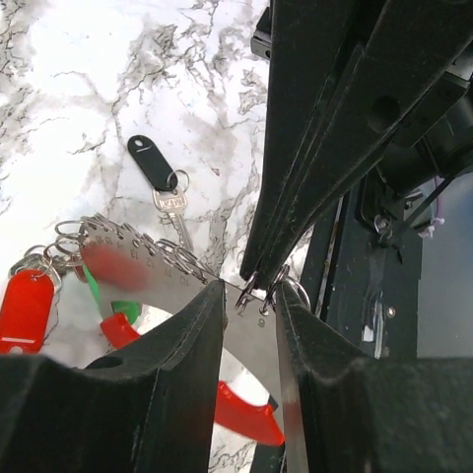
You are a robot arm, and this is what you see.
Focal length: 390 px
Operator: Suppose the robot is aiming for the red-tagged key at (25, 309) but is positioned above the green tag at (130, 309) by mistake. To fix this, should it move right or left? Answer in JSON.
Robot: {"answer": "left"}
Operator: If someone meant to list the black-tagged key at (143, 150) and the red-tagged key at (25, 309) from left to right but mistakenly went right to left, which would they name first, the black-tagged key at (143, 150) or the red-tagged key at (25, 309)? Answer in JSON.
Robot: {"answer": "the black-tagged key"}
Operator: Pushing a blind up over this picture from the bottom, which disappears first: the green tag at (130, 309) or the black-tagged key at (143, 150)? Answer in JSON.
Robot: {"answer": "the green tag"}
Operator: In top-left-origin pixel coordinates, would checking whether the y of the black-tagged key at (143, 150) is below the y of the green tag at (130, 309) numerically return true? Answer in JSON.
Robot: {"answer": "yes"}
